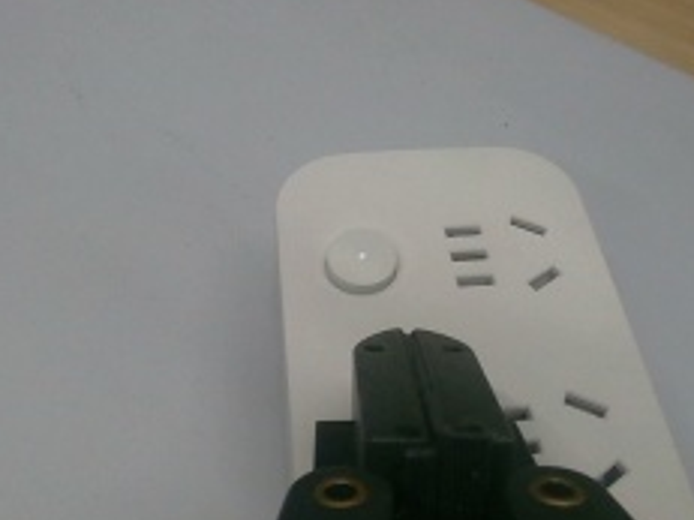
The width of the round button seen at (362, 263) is 0.5 in.
